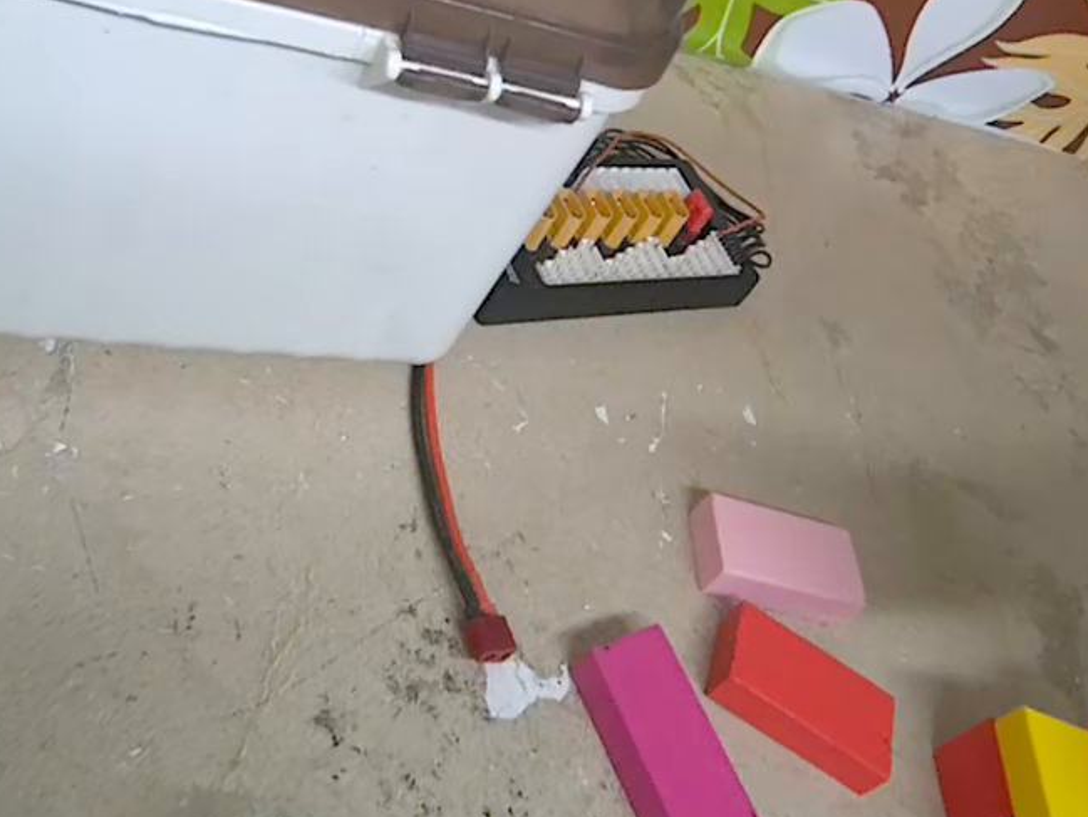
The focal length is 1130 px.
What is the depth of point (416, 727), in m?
0.310
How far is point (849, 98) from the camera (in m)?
0.675
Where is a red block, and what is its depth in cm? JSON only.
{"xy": [777, 683], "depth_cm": 35.6}
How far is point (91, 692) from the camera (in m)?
0.278
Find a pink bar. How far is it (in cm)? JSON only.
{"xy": [666, 752], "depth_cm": 32.2}
